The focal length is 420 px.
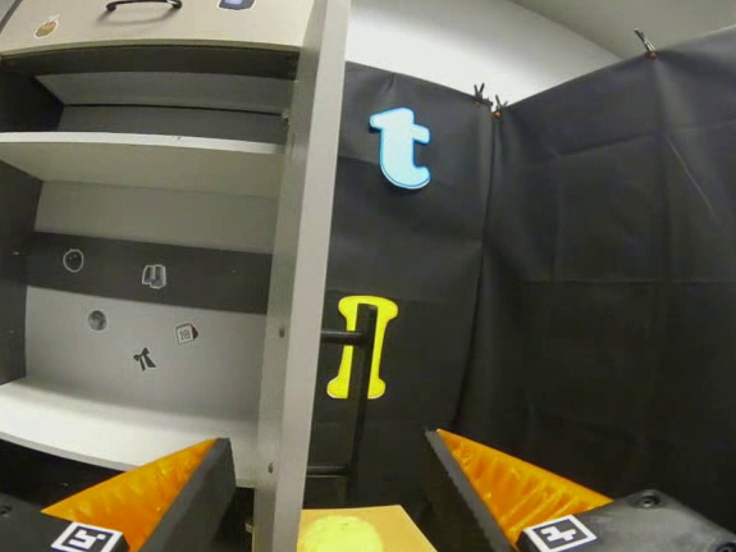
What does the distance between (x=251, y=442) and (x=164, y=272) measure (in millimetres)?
375

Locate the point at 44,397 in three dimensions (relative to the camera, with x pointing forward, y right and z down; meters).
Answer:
(0.504, -0.536, 0.247)

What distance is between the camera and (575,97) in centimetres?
96.5

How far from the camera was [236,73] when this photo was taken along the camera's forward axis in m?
0.504

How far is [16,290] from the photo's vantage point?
539 millimetres

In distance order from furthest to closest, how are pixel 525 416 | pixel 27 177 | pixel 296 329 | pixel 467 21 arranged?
pixel 467 21 → pixel 525 416 → pixel 27 177 → pixel 296 329

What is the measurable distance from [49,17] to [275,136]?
0.478 metres

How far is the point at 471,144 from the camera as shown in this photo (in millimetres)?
1234

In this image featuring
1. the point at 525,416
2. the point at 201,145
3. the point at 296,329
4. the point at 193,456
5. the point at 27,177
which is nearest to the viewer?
the point at 193,456

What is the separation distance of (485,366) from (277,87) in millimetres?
950

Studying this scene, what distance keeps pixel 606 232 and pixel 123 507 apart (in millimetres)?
1012

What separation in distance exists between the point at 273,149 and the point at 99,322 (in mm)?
509

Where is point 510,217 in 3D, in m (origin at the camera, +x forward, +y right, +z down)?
(1.142, 0.421, -0.190)

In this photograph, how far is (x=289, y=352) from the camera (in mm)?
190

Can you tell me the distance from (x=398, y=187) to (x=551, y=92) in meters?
0.604

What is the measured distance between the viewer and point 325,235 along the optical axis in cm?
19.6

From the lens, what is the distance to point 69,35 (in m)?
0.346

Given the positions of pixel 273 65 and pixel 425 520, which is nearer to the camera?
pixel 273 65

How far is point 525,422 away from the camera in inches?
37.16

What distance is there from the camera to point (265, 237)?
0.737 metres

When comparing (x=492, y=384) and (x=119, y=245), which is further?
(x=492, y=384)

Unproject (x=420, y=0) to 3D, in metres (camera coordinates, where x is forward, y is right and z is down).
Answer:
(2.205, 0.431, -2.122)

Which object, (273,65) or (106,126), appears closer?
(273,65)
